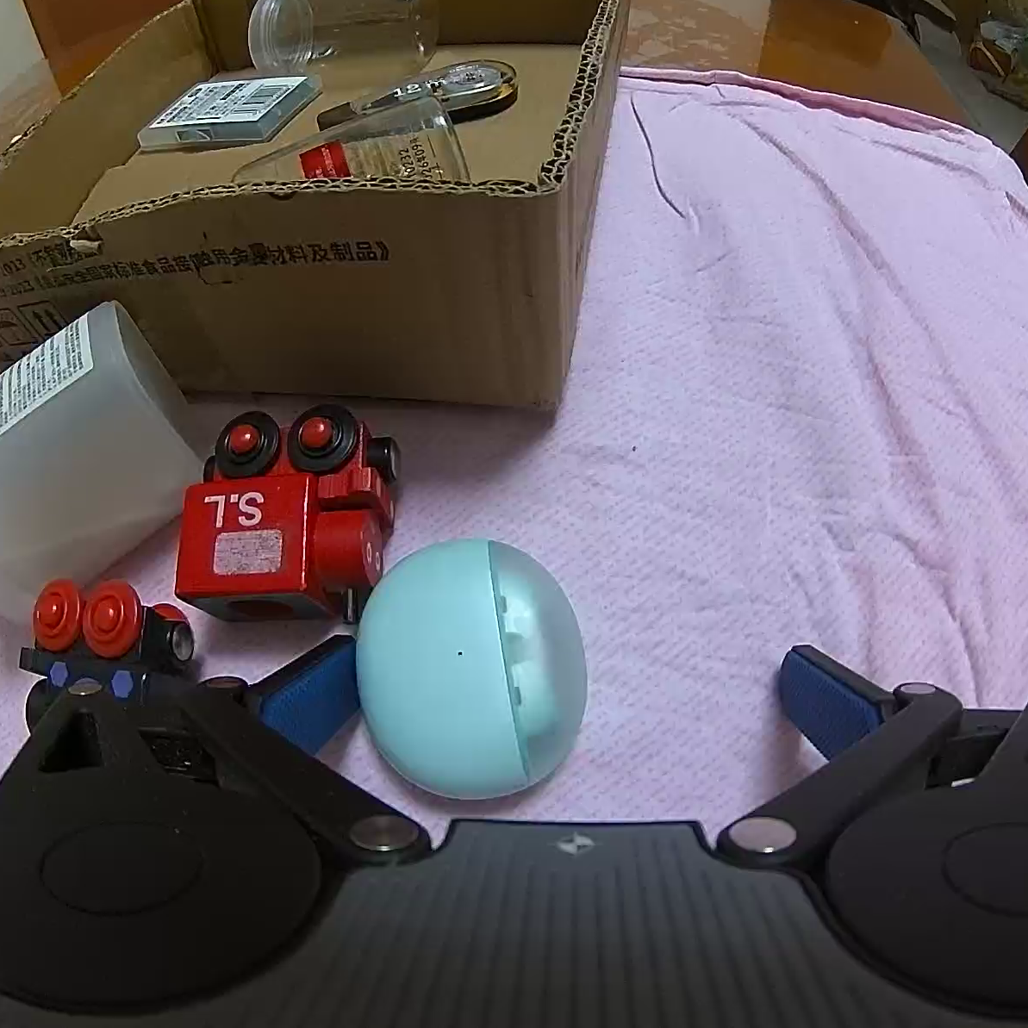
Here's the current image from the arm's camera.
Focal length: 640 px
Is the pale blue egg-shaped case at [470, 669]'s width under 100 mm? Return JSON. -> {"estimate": true}
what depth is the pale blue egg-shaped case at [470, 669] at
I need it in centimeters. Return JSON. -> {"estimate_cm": 11.9}
